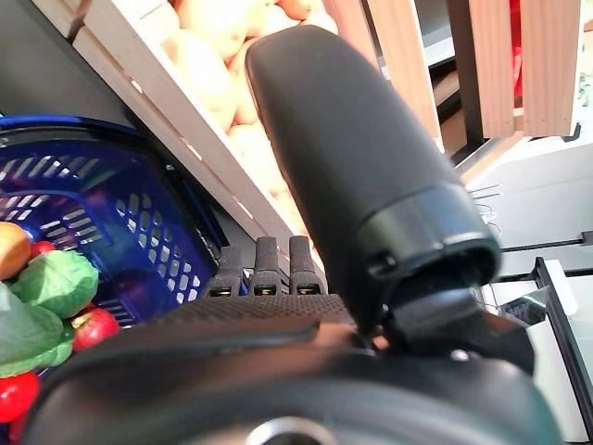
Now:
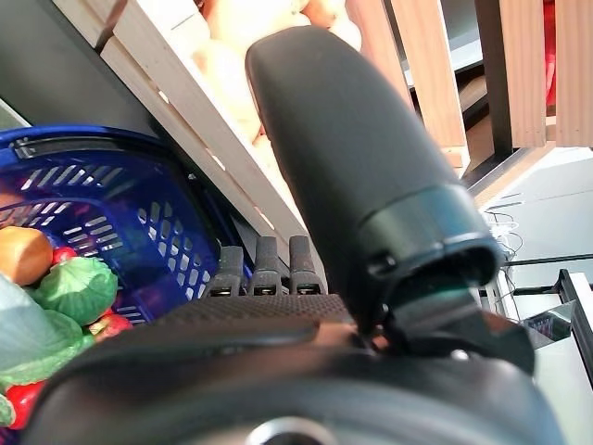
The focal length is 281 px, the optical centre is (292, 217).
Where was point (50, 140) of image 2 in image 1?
[23, 130]
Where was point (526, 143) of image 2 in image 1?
[496, 133]
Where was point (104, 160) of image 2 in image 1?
[79, 151]
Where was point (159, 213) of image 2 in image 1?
[138, 205]
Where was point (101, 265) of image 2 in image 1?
[81, 259]
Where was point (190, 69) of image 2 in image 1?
[161, 58]
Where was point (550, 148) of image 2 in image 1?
[519, 138]
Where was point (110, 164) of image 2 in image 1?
[86, 155]
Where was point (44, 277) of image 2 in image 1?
[22, 271]
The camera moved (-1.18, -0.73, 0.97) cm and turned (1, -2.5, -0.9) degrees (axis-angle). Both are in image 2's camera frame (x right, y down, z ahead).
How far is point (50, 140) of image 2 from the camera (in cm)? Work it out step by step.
In image 1: (23, 130)
Lens distortion: small
Corrected for the turn = (23, 130) rotated by (-1, 2.5, 0.9) degrees = (48, 135)
Disparity in y = 135 − 140 = -5 px, too small to triangulate
Estimated depth ≈ 23.7 cm
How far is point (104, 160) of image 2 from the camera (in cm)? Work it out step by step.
In image 1: (79, 151)
Lens distortion: small
Corrected for the turn = (79, 151) rotated by (-1, 2.5, 0.9) degrees = (99, 155)
Disparity in x = 99 − 104 = -5 px, too small to triangulate
Estimated depth ≈ 29.4 cm
